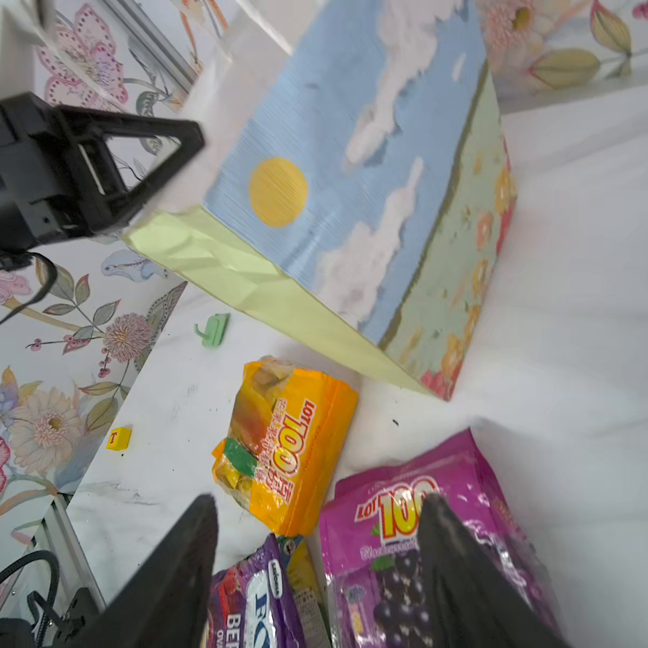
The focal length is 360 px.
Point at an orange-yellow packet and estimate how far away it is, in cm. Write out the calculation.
Pixel: (279, 451)
Edge pixels: (229, 430), (335, 465)
Size in pixels = √((335 - 229)² + (465 - 430)²) = 112 px
Physical size ≈ 10.6 cm
Depth = focal length · physical size / size in pixels = 360 · 10.6 / 112 = 34.1 cm
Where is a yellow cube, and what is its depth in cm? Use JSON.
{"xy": [120, 435], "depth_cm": 58.7}
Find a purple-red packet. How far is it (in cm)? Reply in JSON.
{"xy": [369, 520], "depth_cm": 26.1}
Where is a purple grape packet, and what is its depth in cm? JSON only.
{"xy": [254, 615], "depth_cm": 28.3}
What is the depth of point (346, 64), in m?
0.175
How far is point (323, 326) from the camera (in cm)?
25.5
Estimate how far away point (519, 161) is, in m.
0.392
